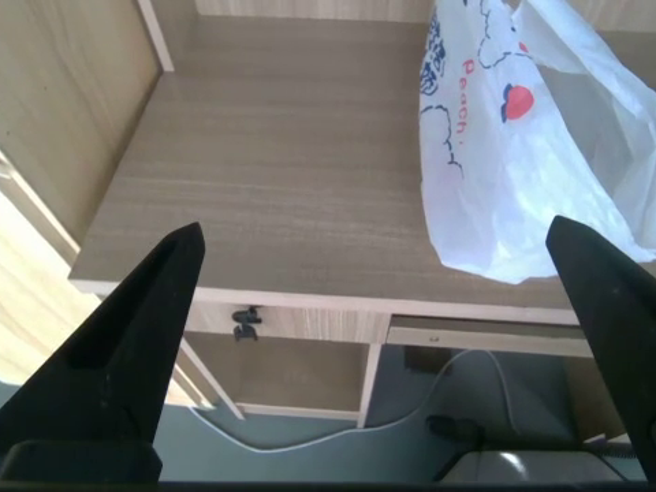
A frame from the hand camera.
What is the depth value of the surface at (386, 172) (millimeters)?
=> 499 millimetres
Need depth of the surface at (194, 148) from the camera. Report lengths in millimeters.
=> 518 millimetres
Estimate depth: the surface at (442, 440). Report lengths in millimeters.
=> 976 millimetres
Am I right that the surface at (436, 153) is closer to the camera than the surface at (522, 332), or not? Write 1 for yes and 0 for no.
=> 1
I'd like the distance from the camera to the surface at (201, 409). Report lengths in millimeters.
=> 1003 millimetres
